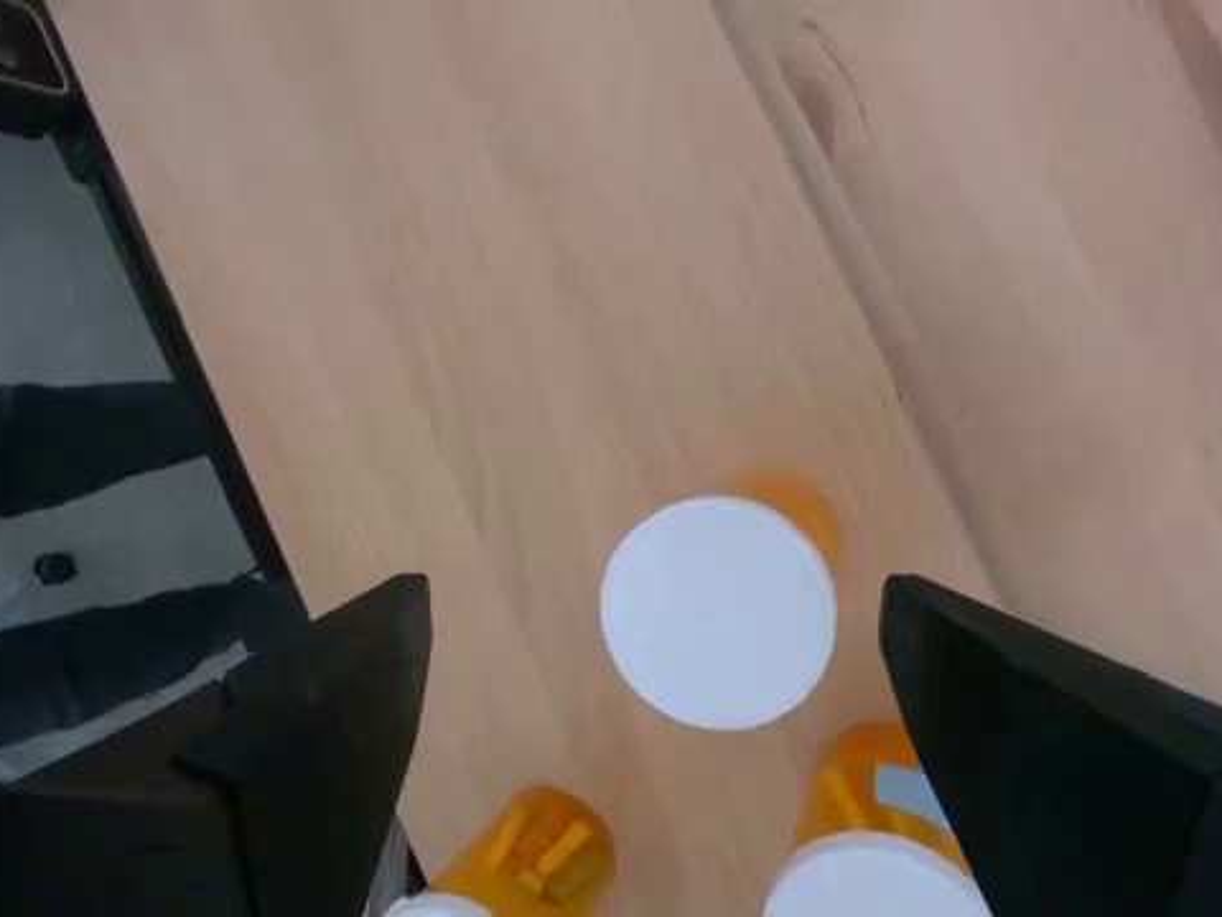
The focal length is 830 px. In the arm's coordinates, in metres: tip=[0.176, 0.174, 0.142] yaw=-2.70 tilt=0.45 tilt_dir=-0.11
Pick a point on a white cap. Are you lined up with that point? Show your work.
White cap: at (721, 589)
Where the gripper would land: (742, 534)
Error right in the image: about -0.003 m
Error up in the image: about -0.011 m
Image right, in the arm's axes = (cos(yaw), sin(yaw)) = (cos(-2.70), sin(-2.70)) = (-0.904, -0.427)
Image up, in the arm's axes = (-sin(yaw), cos(yaw)) = (0.427, -0.904)
Move = error right * image right + error up * image up = -0.003 * (-0.904, -0.427) + (-0.011) * (0.427, -0.904) = (-0.002, 0.011) m
Target = tip + move = (0.176, 0.174) + (-0.002, 0.011) = (0.174, 0.185) m
Distance to move = sqrt((-0.002)^2 + 0.011^2) = 0.011 m
Lined up (within 0.02 m)? 0.011 < 0.02, so yes
